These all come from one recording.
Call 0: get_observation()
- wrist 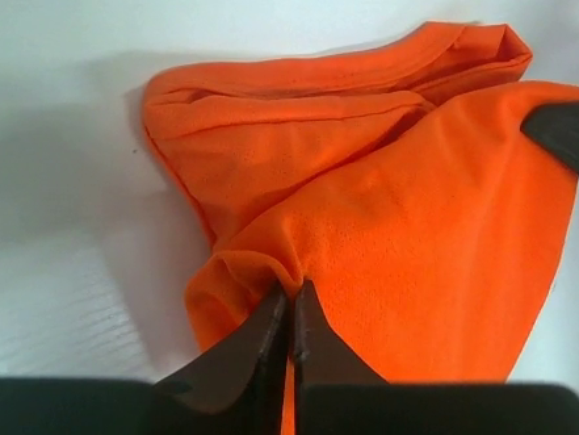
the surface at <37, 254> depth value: 149 millimeters
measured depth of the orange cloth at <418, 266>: 179 millimeters
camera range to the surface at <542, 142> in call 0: 216 millimeters
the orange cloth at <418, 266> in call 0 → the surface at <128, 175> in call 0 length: 101 millimeters
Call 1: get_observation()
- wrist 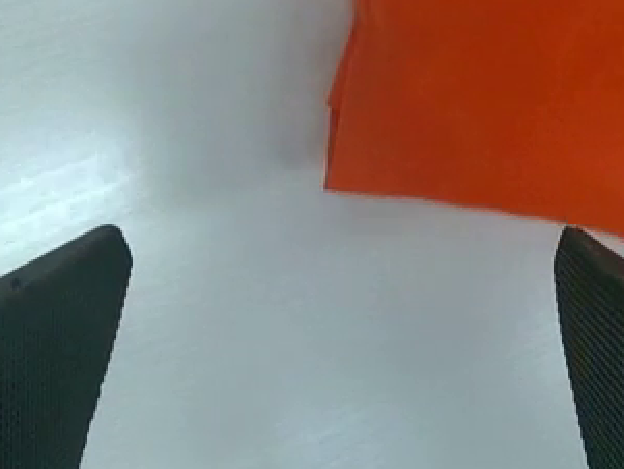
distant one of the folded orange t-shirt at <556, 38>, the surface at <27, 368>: The folded orange t-shirt at <556, 38>
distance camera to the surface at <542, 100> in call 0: 214 millimeters
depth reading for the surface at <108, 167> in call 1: 375 millimeters
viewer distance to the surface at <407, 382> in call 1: 412 millimeters
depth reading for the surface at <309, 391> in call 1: 407 millimeters
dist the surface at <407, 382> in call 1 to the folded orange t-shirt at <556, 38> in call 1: 183 millimeters
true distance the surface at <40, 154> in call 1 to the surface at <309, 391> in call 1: 168 millimeters
